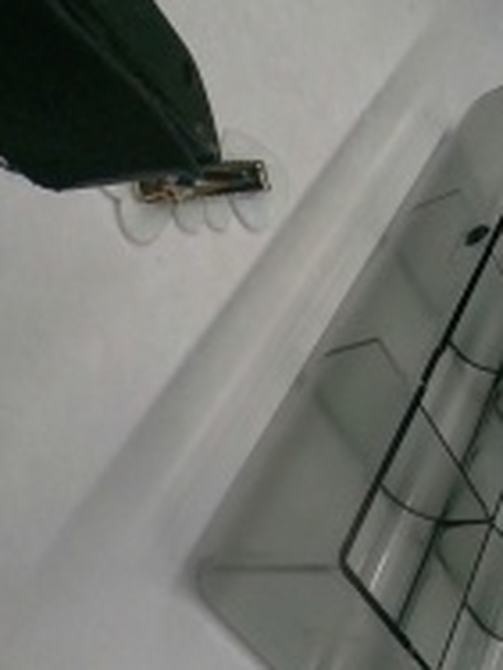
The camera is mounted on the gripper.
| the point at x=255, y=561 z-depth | 5.2 inches |
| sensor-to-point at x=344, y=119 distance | 8.9 inches |
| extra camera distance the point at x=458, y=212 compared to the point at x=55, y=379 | 2.2 inches |
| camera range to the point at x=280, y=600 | 5.2 inches |
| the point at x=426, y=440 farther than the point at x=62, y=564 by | 1.9 inches |
